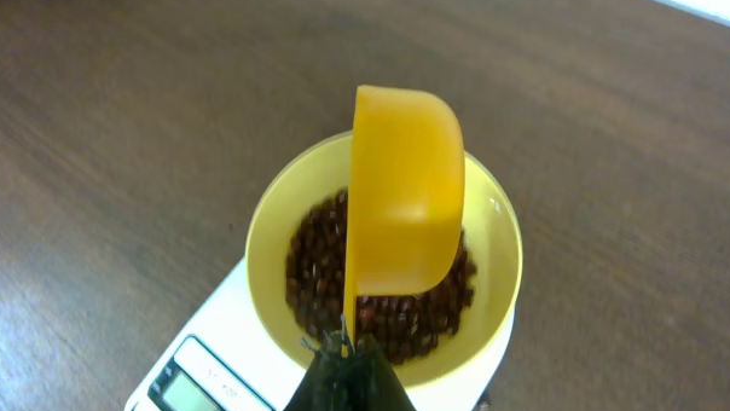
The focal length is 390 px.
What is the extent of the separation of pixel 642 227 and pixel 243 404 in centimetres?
26.5

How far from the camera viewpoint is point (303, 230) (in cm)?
20.7

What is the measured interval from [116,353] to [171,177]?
127mm

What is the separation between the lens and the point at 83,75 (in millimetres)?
346

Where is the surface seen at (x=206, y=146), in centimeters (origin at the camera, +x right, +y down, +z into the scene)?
(-12.4, -4.6, 30.4)

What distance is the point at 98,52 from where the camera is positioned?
35.7cm

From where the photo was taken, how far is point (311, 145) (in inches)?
11.71

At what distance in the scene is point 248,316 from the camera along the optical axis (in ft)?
0.734

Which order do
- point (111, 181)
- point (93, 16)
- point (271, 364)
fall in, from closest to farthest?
point (271, 364) < point (111, 181) < point (93, 16)

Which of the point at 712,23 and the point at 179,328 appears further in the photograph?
the point at 712,23

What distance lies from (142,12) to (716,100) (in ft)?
1.617

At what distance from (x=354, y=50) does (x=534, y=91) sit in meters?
0.149

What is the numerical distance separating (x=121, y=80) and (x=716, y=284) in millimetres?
465

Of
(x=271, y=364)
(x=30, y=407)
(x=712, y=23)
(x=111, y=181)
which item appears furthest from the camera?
(x=712, y=23)

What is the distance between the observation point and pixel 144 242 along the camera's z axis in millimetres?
273

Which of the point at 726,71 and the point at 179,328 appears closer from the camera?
the point at 179,328

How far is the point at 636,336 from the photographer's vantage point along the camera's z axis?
22.8 centimetres

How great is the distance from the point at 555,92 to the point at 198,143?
0.279 meters

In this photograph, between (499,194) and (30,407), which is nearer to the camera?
(499,194)

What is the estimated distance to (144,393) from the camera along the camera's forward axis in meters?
0.217

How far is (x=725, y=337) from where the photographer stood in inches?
8.86

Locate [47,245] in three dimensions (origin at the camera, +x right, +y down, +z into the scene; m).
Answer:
(-0.231, 0.029, 0.277)

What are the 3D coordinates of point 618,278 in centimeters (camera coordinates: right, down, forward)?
(15.5, 4.5, 24.2)
